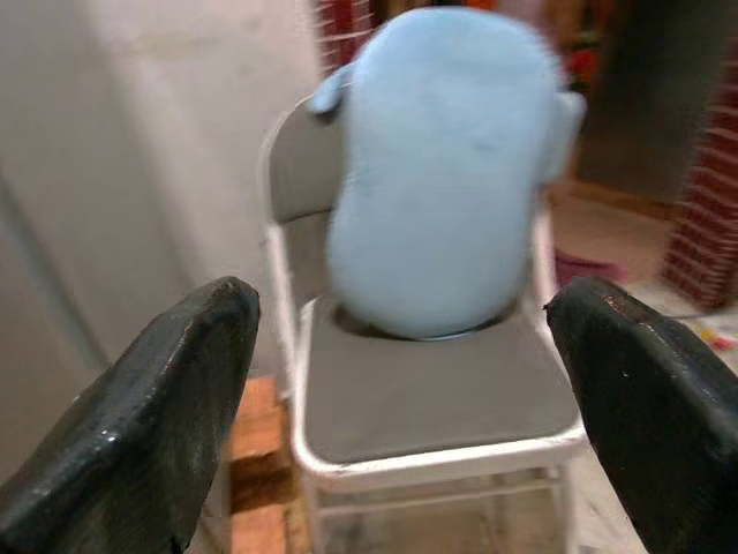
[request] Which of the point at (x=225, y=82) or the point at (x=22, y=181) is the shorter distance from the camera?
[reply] point at (x=22, y=181)
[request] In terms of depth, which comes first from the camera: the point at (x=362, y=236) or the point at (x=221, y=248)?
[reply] point at (x=362, y=236)
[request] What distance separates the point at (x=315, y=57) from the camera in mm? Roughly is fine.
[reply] 737
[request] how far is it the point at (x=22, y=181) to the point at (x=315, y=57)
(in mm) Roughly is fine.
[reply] 483
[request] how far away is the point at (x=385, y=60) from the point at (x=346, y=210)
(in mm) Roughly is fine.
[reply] 217
